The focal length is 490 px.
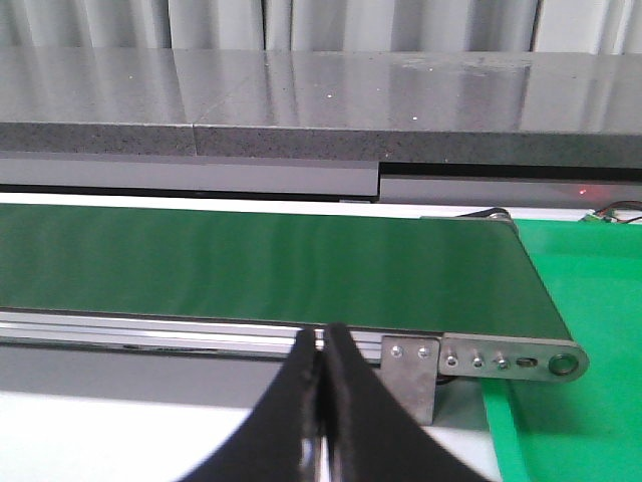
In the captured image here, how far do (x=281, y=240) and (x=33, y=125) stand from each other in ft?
1.338

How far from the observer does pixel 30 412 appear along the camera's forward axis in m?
0.334

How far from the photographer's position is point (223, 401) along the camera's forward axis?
1.114ft

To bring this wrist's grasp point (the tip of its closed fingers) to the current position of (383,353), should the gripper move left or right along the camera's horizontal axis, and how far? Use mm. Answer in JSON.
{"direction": "right", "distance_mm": 34}

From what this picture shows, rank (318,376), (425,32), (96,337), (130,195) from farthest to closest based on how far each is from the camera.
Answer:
(425,32), (130,195), (96,337), (318,376)

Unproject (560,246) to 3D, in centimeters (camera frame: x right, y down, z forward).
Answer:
(22.9, 1.5, 48.2)

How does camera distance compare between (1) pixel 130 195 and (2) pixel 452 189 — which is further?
(1) pixel 130 195

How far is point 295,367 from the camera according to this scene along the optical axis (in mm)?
93

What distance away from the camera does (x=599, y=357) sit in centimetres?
35.8

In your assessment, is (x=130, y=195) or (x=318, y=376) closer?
(x=318, y=376)

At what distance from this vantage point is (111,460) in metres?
0.299

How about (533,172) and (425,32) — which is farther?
(425,32)

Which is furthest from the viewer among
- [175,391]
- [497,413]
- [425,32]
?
[425,32]

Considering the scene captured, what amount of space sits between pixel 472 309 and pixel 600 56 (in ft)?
3.102

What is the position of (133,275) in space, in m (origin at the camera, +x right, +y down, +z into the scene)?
(-0.135, 0.032, 0.349)

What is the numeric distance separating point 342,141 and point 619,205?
326mm

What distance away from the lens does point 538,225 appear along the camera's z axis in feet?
1.589

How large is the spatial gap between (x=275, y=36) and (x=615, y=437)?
105.5 cm

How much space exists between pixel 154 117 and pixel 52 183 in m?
0.168

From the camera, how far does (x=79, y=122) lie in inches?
23.56

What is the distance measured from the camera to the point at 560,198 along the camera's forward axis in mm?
587

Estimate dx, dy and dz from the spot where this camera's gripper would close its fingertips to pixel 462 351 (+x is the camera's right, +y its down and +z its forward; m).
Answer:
(0.078, 0.038, 0.165)

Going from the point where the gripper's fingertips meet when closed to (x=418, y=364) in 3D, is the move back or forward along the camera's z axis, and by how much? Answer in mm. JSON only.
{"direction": "forward", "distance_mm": 174}

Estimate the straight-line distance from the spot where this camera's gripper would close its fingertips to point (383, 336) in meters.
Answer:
0.177

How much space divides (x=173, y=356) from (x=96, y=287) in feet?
0.269

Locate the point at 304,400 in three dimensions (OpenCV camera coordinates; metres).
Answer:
(-0.003, 0.028, 0.082)

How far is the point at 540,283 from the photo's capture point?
32.9 cm
